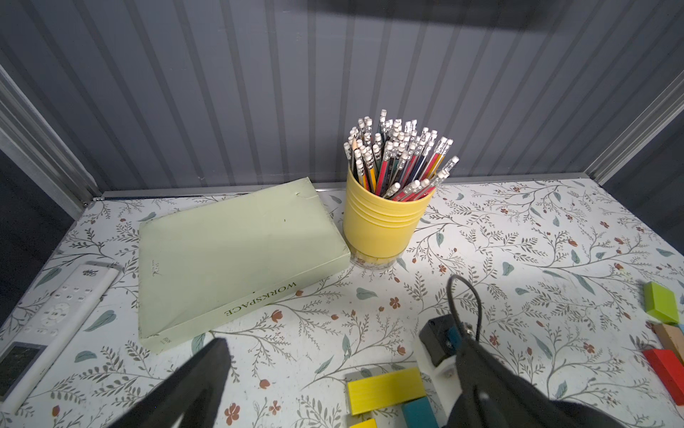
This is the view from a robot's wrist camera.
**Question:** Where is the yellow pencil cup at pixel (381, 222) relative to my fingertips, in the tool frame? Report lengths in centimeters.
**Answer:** Go 5.0 centimeters to the right, 5.7 centimeters down and 20.0 centimeters forward.

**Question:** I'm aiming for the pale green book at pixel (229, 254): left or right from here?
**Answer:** That's left.

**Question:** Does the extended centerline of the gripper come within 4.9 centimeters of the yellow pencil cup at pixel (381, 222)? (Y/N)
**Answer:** N

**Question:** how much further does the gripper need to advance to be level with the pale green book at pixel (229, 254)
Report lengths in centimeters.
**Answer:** Roughly 21.7 centimeters ahead of the tips.

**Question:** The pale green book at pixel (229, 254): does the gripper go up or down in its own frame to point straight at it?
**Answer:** For pointing at the pale green book at pixel (229, 254), the required vertical shift in the end effector's frame is down.

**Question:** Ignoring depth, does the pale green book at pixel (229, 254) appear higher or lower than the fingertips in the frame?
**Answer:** In the frame, the pale green book at pixel (229, 254) appears higher than the fingertips.

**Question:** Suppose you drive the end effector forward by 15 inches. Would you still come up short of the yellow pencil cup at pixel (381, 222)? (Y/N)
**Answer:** N

